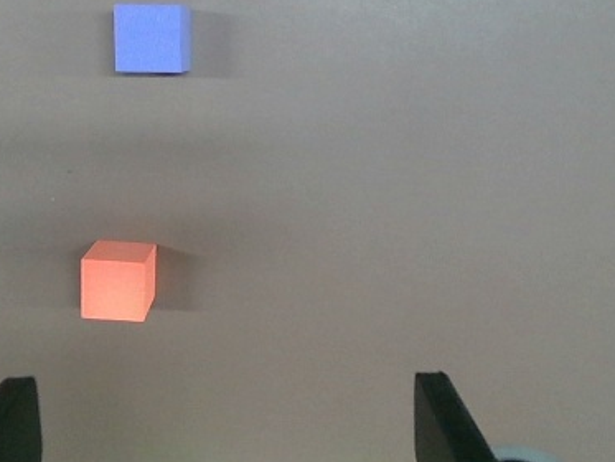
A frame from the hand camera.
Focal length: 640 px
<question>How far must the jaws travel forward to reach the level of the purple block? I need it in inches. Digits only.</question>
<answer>16.7</answer>
